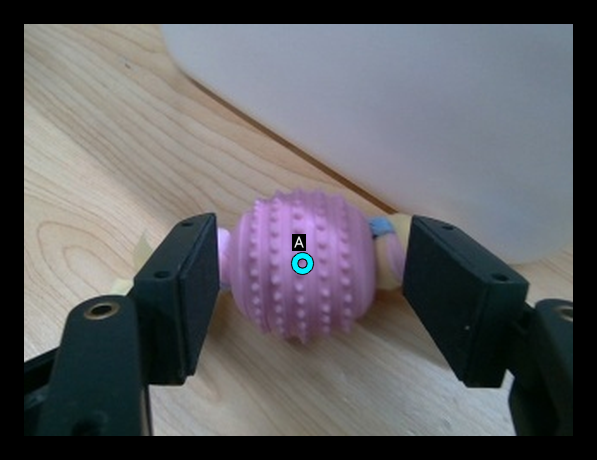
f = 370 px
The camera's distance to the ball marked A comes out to 122 mm.
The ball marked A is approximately 46 mm in width.
